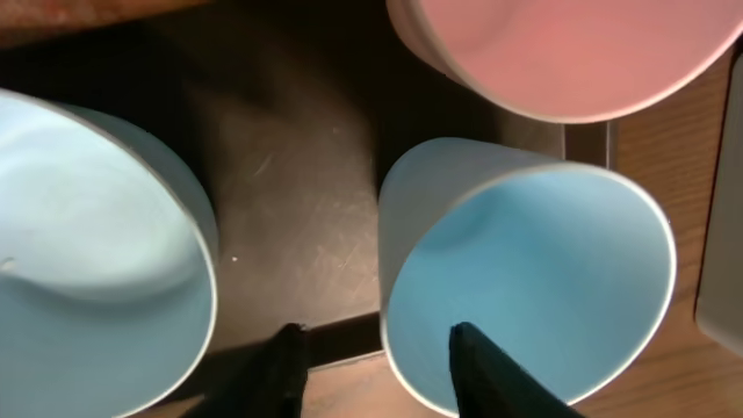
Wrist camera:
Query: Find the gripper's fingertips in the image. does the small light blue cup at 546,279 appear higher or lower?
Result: Higher.
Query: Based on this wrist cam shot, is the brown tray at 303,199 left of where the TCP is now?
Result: Yes.
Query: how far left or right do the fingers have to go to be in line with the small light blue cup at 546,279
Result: 5.7 centimetres right.
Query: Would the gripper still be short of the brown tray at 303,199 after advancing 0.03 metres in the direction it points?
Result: Yes.
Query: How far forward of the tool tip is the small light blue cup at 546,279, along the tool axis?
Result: 3.0 centimetres.
